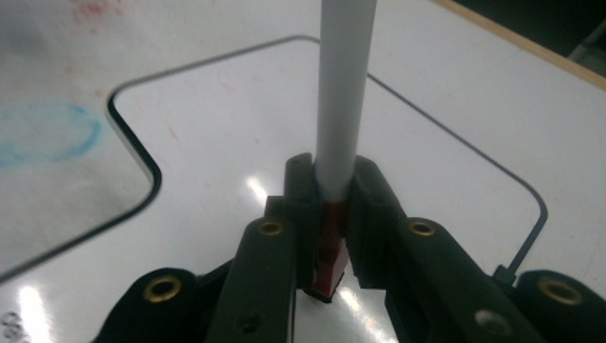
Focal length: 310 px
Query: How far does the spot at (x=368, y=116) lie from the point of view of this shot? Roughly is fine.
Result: 8 inches.
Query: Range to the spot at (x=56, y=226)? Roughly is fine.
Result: 5 inches.
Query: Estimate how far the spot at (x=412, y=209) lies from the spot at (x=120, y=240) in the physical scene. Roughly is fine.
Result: 5 inches.
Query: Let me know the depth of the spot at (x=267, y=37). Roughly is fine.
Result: 10 inches.
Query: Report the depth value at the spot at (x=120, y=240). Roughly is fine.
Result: 5 inches.
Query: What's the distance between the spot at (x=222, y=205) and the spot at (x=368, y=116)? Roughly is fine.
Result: 4 inches.
